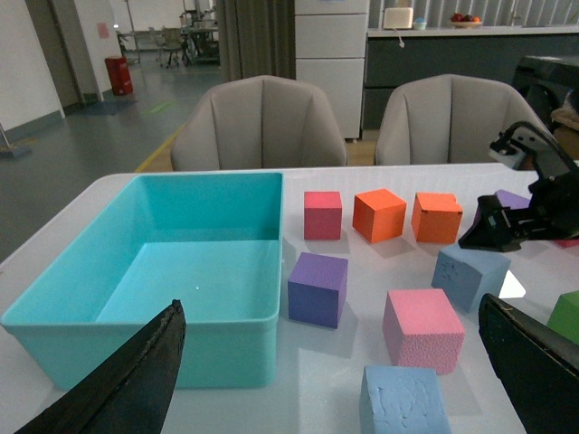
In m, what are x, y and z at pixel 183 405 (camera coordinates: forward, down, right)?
(0.345, 0.176, -0.102)

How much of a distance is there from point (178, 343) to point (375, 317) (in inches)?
14.87

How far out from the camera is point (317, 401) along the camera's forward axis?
34.4 cm

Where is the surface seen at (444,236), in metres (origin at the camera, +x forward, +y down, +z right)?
(0.559, 0.022, 0.242)

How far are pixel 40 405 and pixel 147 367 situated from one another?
374 mm

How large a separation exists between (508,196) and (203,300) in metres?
0.492

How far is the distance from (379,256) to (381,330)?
6.02 inches

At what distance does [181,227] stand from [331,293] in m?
0.326

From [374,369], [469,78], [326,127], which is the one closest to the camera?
[374,369]

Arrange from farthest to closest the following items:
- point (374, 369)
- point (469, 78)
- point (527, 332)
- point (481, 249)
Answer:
point (469, 78) → point (481, 249) → point (374, 369) → point (527, 332)

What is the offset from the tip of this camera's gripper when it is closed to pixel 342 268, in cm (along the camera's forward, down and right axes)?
(31.6, 3.1, 5.3)

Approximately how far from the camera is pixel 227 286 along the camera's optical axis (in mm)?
493

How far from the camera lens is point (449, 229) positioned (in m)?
0.551

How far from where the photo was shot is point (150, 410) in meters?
0.080

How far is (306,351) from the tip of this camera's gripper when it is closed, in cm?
32.0

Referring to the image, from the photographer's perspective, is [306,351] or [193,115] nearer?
[306,351]

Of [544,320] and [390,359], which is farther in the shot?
[544,320]

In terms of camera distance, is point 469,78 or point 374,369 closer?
point 374,369

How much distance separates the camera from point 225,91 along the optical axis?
1037 millimetres

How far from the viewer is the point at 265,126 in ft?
3.430

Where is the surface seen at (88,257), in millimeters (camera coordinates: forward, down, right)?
(432, 42, -242)

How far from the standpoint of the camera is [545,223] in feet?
1.249

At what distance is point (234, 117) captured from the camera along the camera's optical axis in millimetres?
1036

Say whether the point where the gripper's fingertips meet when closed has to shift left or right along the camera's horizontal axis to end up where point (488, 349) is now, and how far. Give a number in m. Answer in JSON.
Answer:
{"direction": "right", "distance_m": 0.044}

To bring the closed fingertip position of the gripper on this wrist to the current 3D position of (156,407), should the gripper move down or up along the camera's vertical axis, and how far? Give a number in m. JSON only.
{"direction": "down", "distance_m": 0.021}

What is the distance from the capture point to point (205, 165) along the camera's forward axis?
1.009 m

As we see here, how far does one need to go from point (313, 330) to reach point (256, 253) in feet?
0.577
